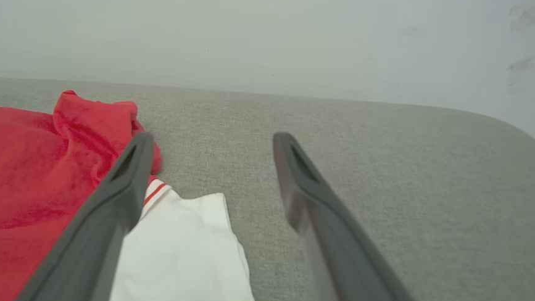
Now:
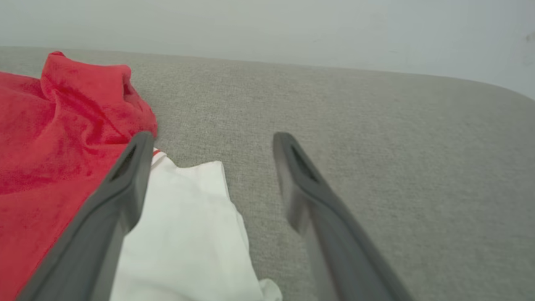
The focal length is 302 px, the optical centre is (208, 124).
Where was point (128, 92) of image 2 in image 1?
[135, 128]
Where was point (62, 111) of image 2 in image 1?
[74, 146]
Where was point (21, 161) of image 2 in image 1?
[38, 195]
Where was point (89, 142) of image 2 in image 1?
[99, 175]
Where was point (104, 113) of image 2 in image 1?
[113, 149]
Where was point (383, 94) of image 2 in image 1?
[373, 126]
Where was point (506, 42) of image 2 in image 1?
[490, 73]
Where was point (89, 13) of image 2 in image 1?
[94, 45]
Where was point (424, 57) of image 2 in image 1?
[413, 86]
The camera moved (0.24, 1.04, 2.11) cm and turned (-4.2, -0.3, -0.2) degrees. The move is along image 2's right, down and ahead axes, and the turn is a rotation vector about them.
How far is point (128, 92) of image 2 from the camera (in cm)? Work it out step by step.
In image 1: (135, 128)
Lens distortion: small
Without the rotation = (135, 128) rotated by (4.2, 0.3, 0.2) degrees = (137, 106)
Shift in y = 106 - 92 = 14 px
Pixels from centre = 106 - 124 = -18 px
Depth = (focal length * move down - pixels from centre * move ahead) / shift = (302 * 1.04 - (-18) * 2.11) / 14 = (314.08 - (-37.98)) / 14 = 352.06 / 14 = 25.1 cm
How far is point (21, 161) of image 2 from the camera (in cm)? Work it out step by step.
In image 1: (38, 195)
Lens distortion: small
Without the rotation = (38, 195) rotated by (4.2, 0.3, 0.2) degrees = (42, 171)
Shift in x = 42 - 21 = 21 px
Pixels from centre = 42 - 208 = -166 px
Depth = (focal length * move right - pixels from centre * move ahead) / shift = (302 * 0.24 - (-166) * 2.11) / 21 = (72.48 - (-350.26)) / 21 = 422.74 / 21 = 20.1 cm
